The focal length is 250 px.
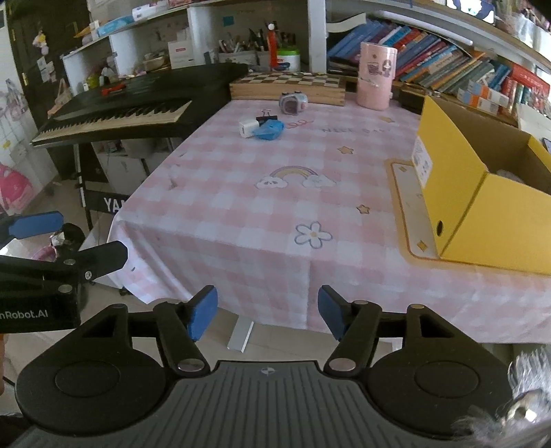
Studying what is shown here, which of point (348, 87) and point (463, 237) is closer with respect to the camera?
point (463, 237)

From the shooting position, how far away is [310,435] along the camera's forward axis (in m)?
0.036

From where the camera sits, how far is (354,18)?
496 mm

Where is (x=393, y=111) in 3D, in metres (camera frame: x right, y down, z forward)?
(0.312, -0.287, 0.525)

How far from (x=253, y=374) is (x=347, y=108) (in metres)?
0.596

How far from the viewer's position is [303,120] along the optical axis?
0.481 m

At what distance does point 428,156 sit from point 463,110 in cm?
11.4

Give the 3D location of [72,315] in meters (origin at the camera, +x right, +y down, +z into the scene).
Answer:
(-0.083, 0.037, 0.083)

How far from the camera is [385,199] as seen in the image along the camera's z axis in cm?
30.5

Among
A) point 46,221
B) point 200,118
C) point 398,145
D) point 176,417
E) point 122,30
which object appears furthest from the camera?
point 122,30

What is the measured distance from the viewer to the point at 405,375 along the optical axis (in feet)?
0.159

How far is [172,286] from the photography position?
0.421m

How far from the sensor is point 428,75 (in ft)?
1.857

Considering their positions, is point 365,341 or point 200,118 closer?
point 365,341

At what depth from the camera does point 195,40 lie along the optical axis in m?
0.674

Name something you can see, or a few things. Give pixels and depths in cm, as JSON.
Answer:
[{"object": "black binder clip", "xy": [265, 118], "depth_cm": 44.3}, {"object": "open yellow box", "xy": [482, 186], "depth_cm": 15.9}, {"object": "small purple toy watch", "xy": [293, 102], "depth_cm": 48.2}, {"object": "pink checked tablecloth", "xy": [262, 207], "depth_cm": 30.8}, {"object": "white charger plug", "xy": [246, 128], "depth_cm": 42.3}]

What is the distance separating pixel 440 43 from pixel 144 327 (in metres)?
0.897

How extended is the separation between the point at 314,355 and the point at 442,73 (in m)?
1.061
